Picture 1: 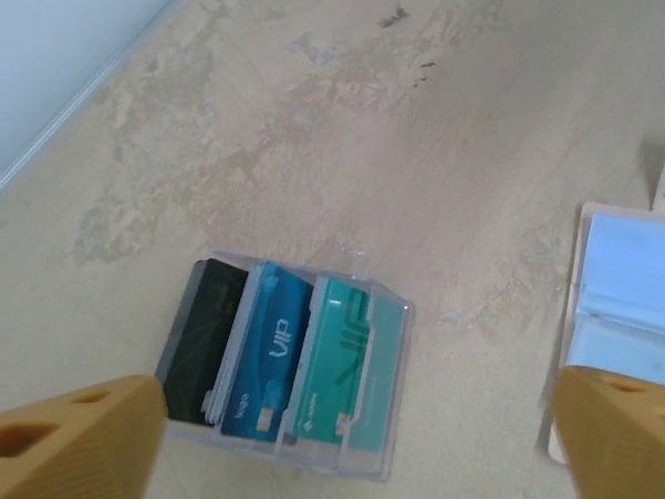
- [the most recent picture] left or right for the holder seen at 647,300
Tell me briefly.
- Right, I think.
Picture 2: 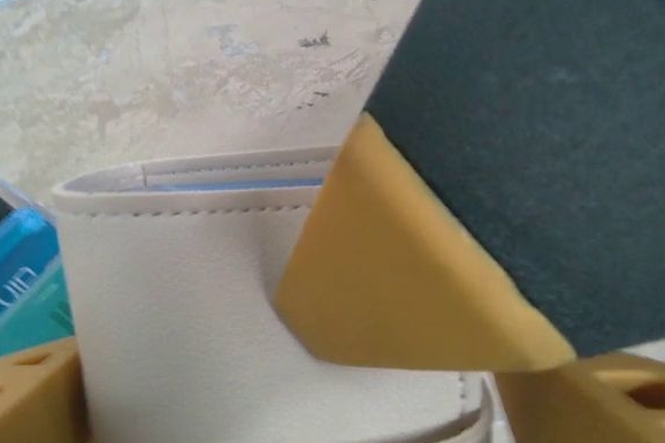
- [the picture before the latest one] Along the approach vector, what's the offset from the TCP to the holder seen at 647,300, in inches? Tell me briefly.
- Estimated 5.4 inches.
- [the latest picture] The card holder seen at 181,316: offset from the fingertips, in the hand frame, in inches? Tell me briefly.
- Approximately 0.7 inches left, 0.9 inches up and 0.6 inches back.
